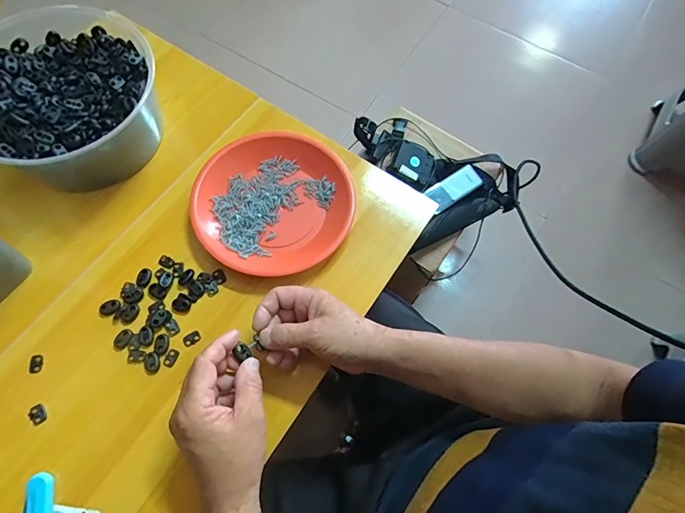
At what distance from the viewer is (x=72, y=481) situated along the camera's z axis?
40.3 centimetres

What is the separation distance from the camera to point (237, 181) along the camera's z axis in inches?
20.59

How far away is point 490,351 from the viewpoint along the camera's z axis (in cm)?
39.9

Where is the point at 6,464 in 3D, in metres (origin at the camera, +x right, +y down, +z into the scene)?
(-0.327, 0.203, 0.399)

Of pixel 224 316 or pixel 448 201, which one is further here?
pixel 448 201

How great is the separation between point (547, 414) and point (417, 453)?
138 mm

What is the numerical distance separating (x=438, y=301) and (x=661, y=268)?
79.1 cm

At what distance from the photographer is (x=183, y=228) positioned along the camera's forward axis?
1.649 ft

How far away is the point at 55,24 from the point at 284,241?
0.40m

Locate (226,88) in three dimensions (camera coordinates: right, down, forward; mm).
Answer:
(-169, -245, 588)

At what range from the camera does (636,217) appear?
50.82 inches

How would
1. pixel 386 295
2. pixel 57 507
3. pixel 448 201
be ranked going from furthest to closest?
pixel 448 201, pixel 386 295, pixel 57 507

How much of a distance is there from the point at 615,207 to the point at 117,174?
139.5 cm

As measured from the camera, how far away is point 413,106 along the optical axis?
4.684 feet

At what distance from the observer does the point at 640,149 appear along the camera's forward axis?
1217mm

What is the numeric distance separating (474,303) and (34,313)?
937 millimetres

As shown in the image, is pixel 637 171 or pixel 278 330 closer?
pixel 278 330

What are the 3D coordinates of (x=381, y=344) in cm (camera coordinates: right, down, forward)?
(3.8, 8.4, 39.2)

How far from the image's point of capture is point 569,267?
1341mm

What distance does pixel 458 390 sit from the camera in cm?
40.4

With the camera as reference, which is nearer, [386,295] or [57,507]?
[57,507]

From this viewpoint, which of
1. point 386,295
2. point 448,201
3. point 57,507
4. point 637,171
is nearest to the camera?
point 57,507

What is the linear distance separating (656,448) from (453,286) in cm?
83.0
